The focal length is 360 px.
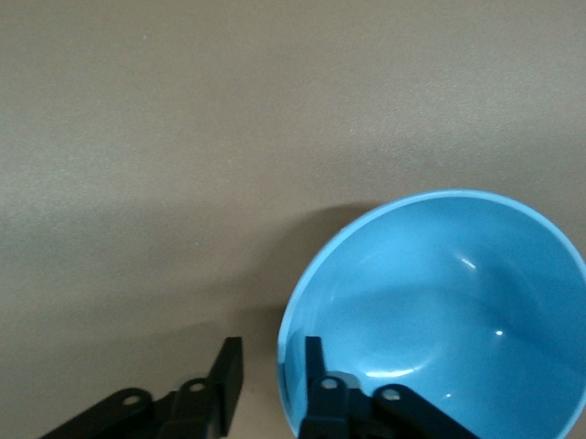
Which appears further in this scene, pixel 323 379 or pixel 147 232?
pixel 147 232

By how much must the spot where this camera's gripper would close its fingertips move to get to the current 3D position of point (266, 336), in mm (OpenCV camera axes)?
(-5, -2, 25)

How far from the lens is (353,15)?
174mm

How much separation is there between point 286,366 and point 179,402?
0.04m

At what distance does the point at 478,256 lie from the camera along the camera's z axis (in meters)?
0.17

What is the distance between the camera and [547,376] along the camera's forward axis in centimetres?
15.9

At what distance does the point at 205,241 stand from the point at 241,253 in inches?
0.75

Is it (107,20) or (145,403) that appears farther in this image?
(107,20)

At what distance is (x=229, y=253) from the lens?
183mm

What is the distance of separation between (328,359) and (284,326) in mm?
58

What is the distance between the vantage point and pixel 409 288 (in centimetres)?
18.0

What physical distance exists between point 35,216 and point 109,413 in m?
0.12

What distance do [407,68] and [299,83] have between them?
0.183ft

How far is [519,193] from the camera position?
192mm

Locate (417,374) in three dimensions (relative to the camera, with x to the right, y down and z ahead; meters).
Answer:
(0.063, 0.079, 0.185)

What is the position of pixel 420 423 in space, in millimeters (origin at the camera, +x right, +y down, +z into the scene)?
(34, 54, 95)

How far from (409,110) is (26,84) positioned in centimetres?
18.7

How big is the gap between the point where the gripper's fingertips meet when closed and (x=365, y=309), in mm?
51

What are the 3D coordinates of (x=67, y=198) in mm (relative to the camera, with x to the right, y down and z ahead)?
(-113, -13, 174)

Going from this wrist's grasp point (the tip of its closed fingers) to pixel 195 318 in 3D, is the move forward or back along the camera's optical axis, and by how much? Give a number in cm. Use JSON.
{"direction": "forward", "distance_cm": 2.1}

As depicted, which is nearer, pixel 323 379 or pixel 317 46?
pixel 323 379

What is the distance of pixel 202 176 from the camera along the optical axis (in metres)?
0.18

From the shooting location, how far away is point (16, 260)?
0.17m

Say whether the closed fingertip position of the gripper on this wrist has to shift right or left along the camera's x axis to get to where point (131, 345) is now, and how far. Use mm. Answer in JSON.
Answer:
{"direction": "left", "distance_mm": 76}

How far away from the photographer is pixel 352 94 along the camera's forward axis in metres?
0.18
